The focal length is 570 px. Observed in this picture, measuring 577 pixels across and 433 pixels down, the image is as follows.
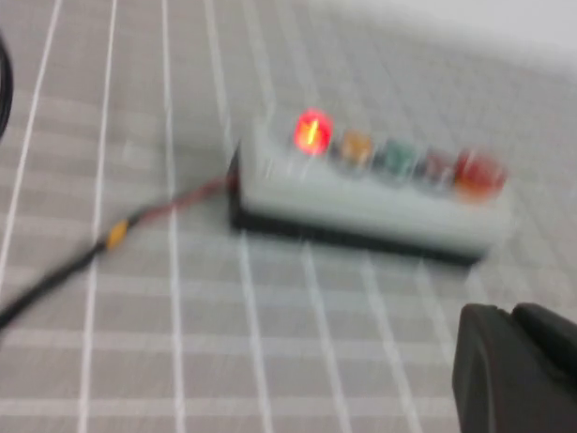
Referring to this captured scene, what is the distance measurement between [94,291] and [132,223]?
0.05 metres

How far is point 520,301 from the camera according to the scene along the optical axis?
452 millimetres

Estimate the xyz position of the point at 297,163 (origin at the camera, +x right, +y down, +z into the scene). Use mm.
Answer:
(6, -34, 369)

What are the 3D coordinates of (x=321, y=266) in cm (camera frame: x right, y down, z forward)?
(2.3, 3.5, 40.4)

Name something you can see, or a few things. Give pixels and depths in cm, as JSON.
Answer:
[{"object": "box", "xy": [368, 206], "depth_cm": 37.9}]

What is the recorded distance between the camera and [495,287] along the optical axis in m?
0.45

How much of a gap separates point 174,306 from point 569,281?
344 mm

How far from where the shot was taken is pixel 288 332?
1.165ft

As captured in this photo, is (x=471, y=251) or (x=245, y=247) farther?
(x=471, y=251)

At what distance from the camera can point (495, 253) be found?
0.48m

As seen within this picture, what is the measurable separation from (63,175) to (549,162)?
501 millimetres

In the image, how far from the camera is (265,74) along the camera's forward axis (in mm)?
559

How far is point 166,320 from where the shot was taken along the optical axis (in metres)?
0.33

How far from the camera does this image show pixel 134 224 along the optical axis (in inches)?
14.38

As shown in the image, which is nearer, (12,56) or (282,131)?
(282,131)

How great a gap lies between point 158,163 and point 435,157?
202mm

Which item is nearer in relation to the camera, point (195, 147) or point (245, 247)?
point (245, 247)

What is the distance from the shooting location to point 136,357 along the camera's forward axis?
0.31 m
